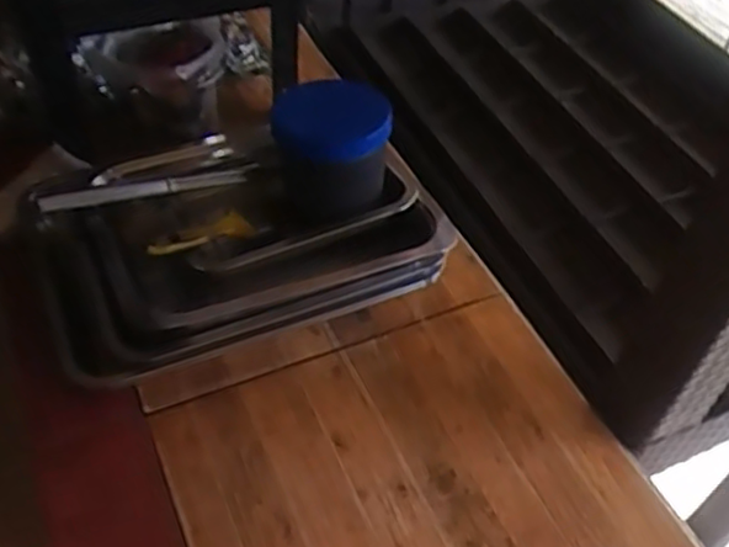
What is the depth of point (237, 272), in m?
0.754
